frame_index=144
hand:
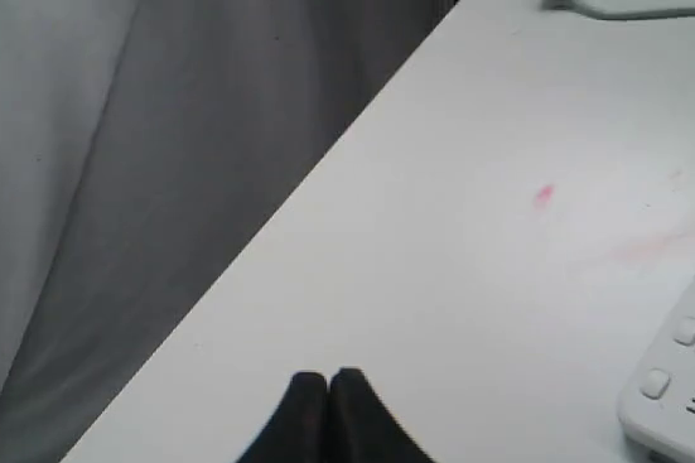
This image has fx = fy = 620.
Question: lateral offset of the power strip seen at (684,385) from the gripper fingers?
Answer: That's 8.7 inches to the right.

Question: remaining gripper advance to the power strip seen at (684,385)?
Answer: The power strip seen at (684,385): 9.3 inches.

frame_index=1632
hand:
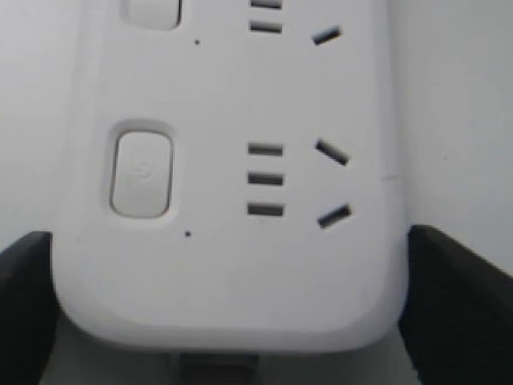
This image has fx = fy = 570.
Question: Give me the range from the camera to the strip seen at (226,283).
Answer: Roughly 4.3 inches from the viewpoint.

